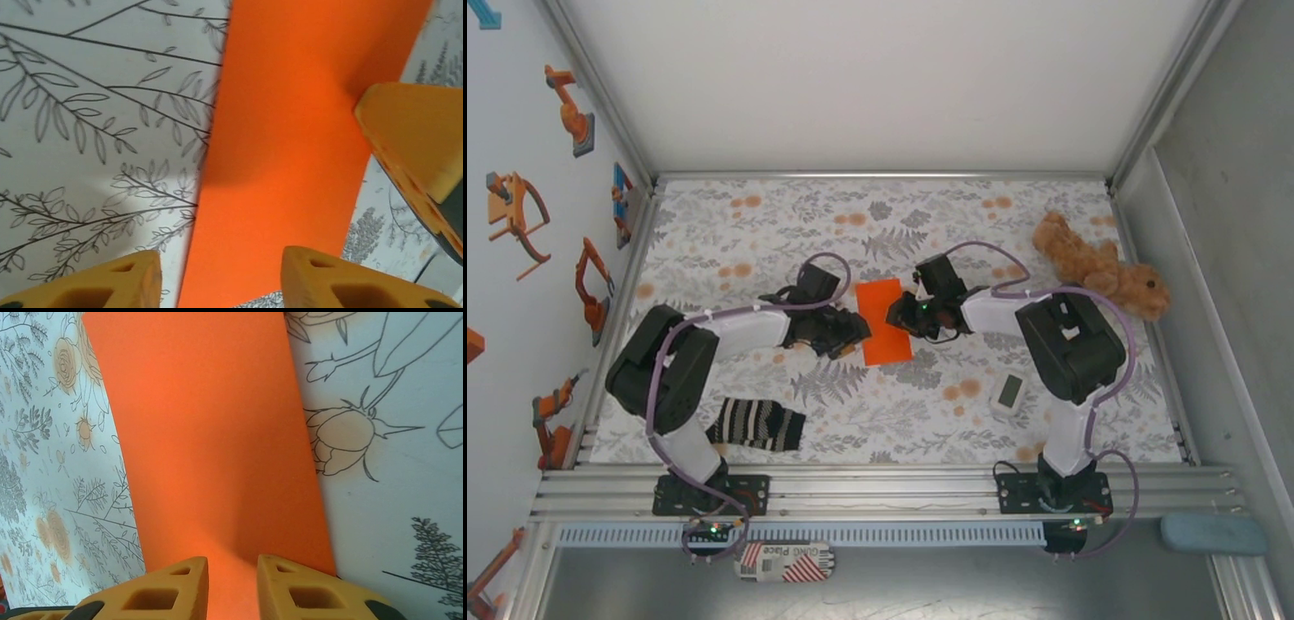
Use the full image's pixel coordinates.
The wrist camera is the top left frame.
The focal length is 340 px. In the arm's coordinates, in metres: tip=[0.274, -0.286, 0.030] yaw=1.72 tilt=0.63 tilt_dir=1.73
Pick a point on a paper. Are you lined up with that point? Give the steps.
Paper: pixel (305, 103)
Spot straight below the gripper: (183, 225)
Offset right in the image ≈ 0.050 m
Offset up in the image ≈ 0.031 m
Image right, in the arm's axes = (cos(yaw), sin(yaw)) = (cos(1.72), sin(1.72)) = (-0.149, 0.989)
Image up, in the arm's axes = (-sin(yaw), cos(yaw)) = (-0.989, -0.149)
Move = offset right * image right + offset up * image up = 0.050 * (-0.149, 0.989) + 0.031 * (-0.989, -0.149) = (-0.038, 0.045) m
Target = tip + move = (0.274, -0.286) + (-0.038, 0.045) = (0.236, -0.241) m
Distance to move = sqrt((-0.038)^2 + 0.045^2) = 0.059 m
Lined up (within 0.02 m)? 0.059 >= 0.02, so no
